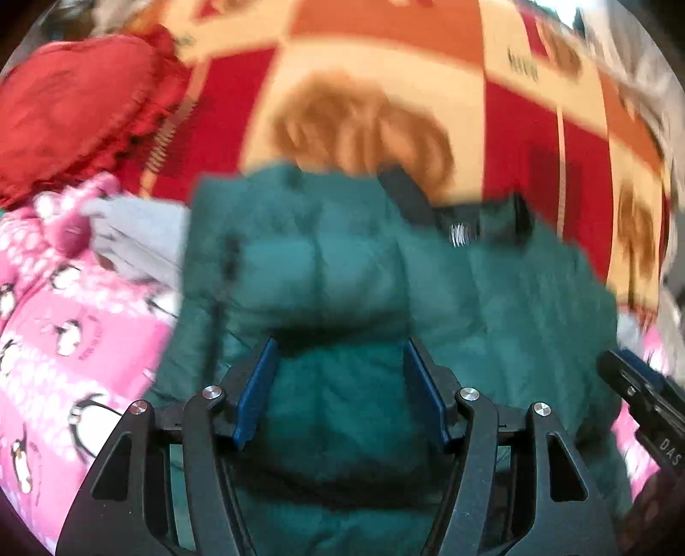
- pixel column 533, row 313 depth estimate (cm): 14.4
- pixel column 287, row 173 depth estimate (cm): 21.3
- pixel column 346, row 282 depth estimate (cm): 13.1
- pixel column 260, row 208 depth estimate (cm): 17.4
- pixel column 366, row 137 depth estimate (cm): 24.8
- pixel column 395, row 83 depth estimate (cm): 23.2
